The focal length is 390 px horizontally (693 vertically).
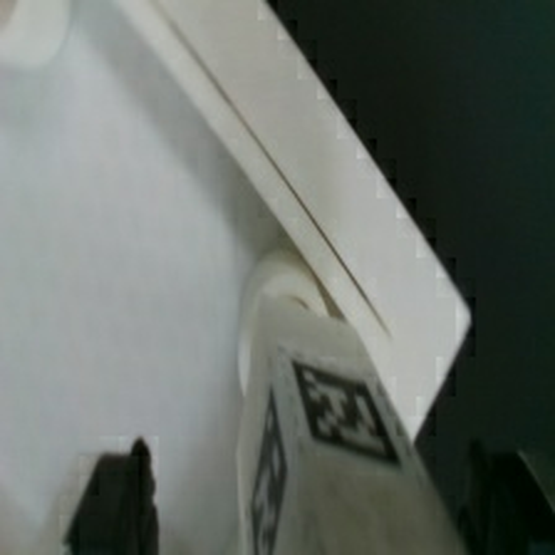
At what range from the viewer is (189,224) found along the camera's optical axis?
0.490 ft

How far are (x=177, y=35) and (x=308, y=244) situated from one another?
54 mm

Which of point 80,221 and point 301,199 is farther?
point 80,221

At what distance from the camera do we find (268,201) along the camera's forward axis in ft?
0.408

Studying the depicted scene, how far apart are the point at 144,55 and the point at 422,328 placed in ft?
0.366

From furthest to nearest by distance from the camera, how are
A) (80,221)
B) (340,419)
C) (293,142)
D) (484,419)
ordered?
1. (484,419)
2. (80,221)
3. (293,142)
4. (340,419)

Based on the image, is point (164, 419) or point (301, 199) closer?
point (301, 199)

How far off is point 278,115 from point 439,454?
4.41 inches

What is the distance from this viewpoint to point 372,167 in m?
0.125

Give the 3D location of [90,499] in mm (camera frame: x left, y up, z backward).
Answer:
(35, -23, -72)

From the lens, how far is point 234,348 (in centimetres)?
15.6

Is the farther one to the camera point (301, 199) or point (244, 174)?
point (244, 174)

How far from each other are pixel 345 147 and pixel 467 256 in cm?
6.9

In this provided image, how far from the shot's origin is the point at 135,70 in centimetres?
14.2

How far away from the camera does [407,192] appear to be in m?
0.156

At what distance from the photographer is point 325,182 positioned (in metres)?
0.125

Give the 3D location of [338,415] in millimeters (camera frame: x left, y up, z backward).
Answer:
(-13, -18, -88)

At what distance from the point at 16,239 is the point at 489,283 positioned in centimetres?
18.6

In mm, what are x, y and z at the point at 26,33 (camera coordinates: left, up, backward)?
(84, 44, -129)

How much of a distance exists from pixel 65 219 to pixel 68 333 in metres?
0.025

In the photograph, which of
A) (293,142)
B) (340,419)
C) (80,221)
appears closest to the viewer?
(340,419)

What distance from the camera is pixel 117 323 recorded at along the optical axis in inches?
5.99

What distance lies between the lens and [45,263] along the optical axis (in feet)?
0.486
